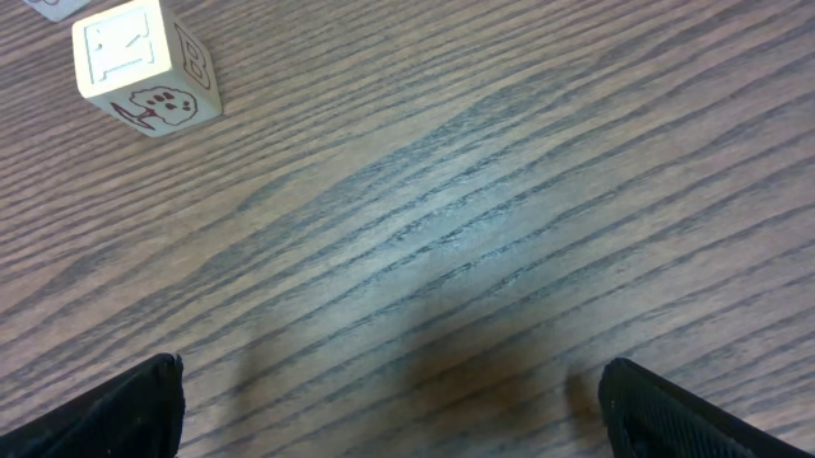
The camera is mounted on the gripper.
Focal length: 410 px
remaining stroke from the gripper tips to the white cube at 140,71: 6.2 cm.
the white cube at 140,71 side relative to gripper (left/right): Left.
